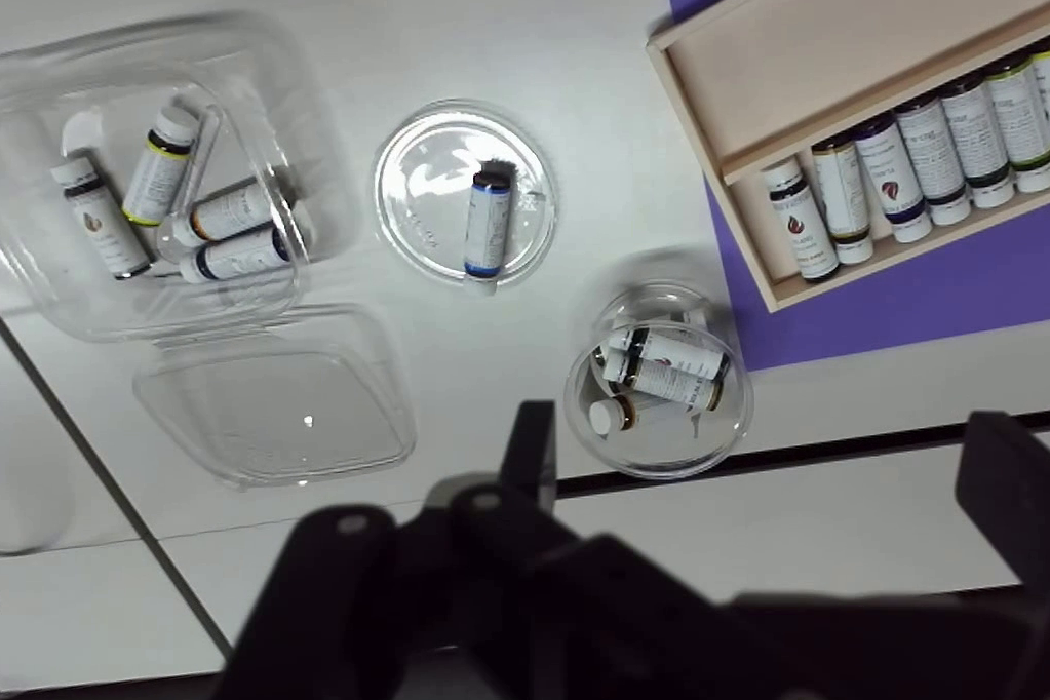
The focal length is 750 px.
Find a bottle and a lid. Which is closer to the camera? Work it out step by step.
Bottle: at (787, 186), depth ~ 44.8 cm
Lid: at (276, 401), depth ~ 57.7 cm
Compare the depths: 44.8 < 57.7
Answer: bottle
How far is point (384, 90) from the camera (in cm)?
45.6
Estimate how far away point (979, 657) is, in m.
0.087
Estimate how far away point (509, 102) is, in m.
0.455
